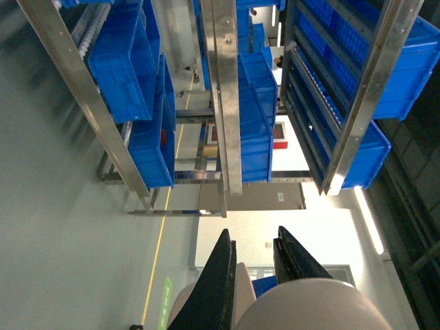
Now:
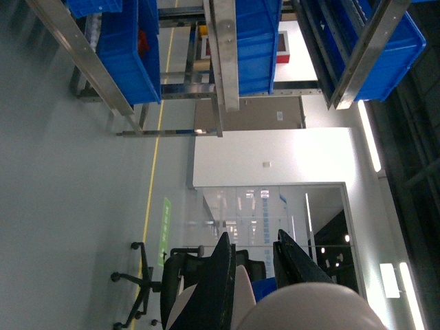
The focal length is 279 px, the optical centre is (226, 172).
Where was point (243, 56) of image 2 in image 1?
[245, 153]
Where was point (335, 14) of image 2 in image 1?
[319, 120]
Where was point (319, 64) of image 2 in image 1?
[310, 157]
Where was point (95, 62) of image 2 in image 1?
[125, 155]
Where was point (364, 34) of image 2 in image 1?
[341, 137]
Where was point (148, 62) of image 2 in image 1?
[166, 153]
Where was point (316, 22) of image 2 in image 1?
[305, 124]
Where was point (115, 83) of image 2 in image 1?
[138, 171]
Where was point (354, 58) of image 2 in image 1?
[336, 155]
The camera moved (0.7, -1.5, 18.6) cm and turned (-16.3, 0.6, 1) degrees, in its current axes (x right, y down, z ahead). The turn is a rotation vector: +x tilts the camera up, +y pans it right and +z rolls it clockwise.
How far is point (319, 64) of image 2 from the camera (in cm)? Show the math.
Match in image 1: (310, 157)
Lens distortion: small
With the camera's turn undone = (310, 157) rotated by (16.3, -0.6, -1) degrees = (311, 72)
Disparity in x = 311 - 319 = -8 px, too small to triangulate
Depth ≈ 148.0 cm
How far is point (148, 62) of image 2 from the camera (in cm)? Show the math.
Match in image 1: (166, 153)
Lens distortion: small
With the camera's turn undone = (166, 153) rotated by (16.3, -0.6, -1) degrees = (158, 70)
Disparity in x = 158 - 148 = 10 px
Pixels from centre = 158 - 226 = -68 px
Depth = (focal length * move right - pixels from centre * move ahead) / disparity = (279 * 0.7 - (-68) * 18.6) / 10 = (195.3 - (-1264.8)) / 10 = 1460.1 / 10 = 146.0 cm
